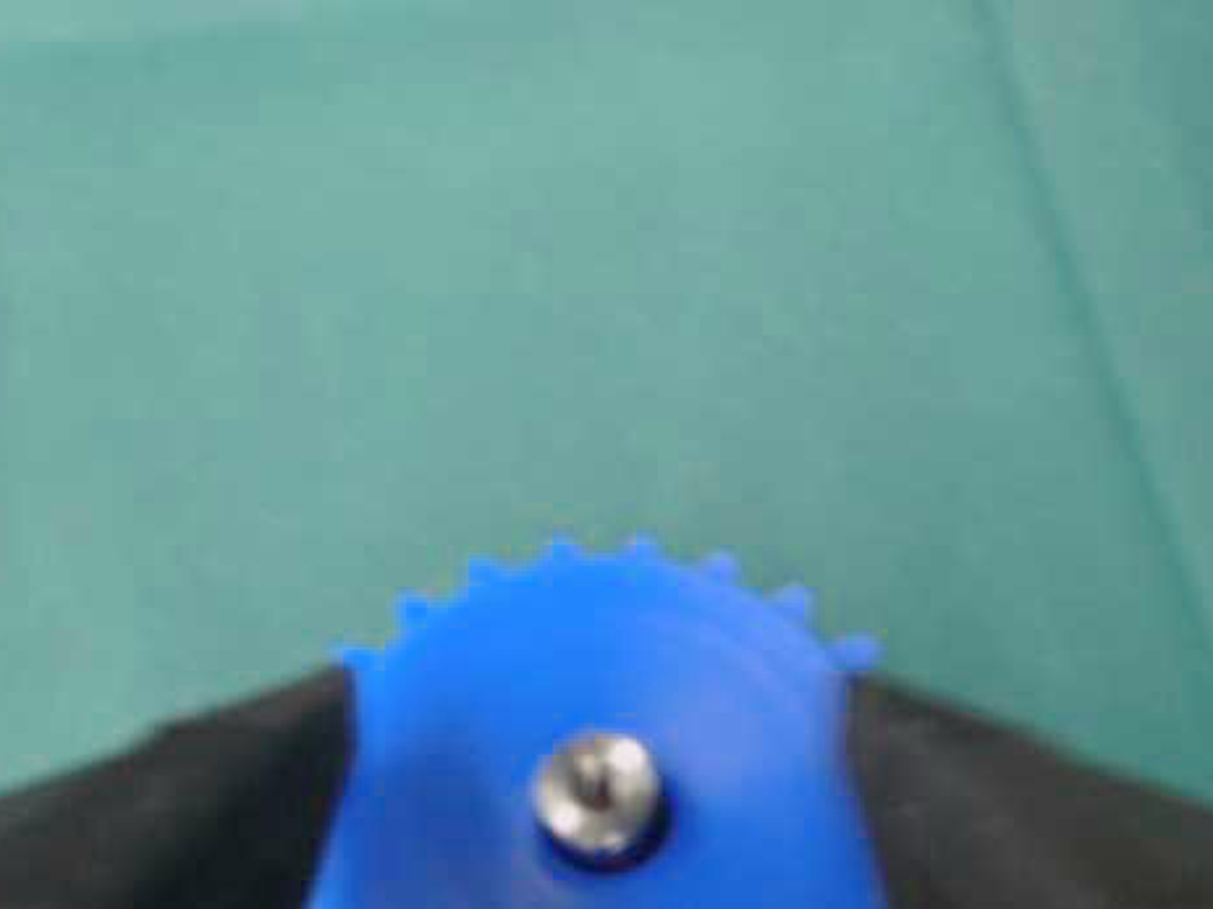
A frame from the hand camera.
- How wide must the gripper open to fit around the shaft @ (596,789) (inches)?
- I'd put it at 0.5 inches.
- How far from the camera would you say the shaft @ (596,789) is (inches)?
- It's roughly 6.6 inches from the lens.
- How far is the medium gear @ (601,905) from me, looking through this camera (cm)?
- Its depth is about 16.5 centimetres.
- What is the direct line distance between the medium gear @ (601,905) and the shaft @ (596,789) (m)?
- Looks like 0.011 metres.
